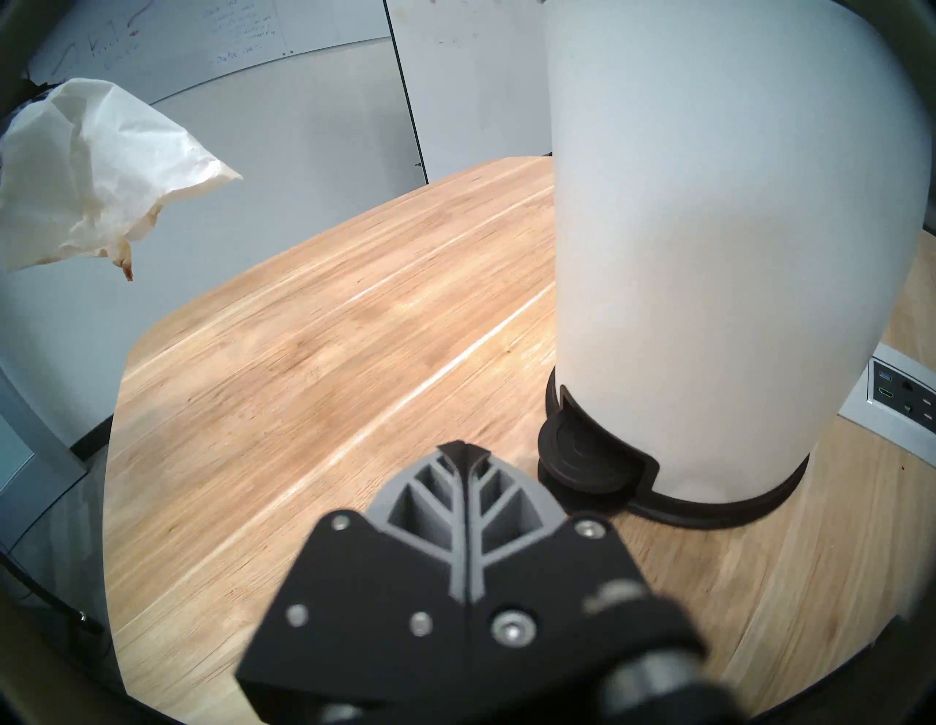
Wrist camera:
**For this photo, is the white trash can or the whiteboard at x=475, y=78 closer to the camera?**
The white trash can.

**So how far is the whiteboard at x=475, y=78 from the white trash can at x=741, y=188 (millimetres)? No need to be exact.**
Approximately 2291 millimeters.

